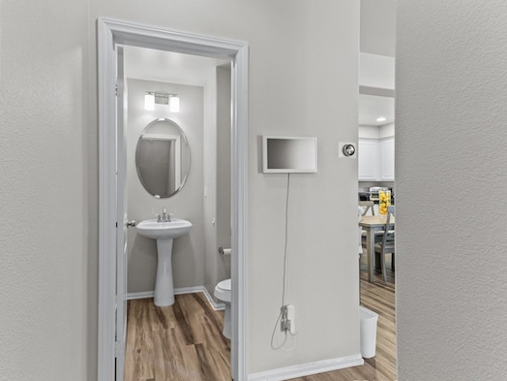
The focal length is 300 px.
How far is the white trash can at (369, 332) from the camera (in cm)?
217.4
